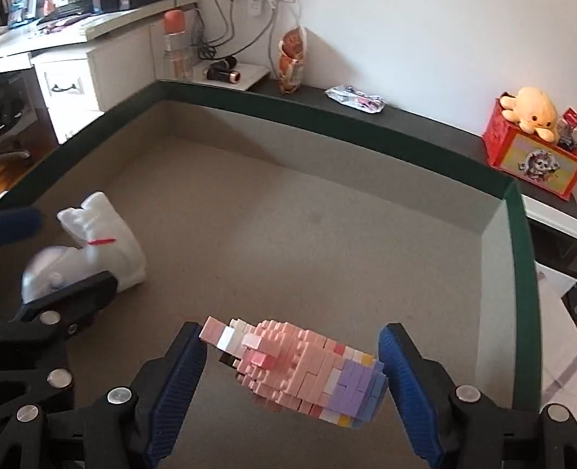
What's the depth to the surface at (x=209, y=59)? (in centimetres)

112.2 centimetres

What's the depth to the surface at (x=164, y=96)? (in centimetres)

24.6 centimetres

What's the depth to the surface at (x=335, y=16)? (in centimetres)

93.1 centimetres

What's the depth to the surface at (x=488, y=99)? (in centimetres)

92.6 centimetres

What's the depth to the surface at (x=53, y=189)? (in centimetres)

17.8 centimetres

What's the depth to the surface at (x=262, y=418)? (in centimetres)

13.3 centimetres

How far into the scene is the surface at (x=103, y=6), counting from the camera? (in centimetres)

76.5 centimetres

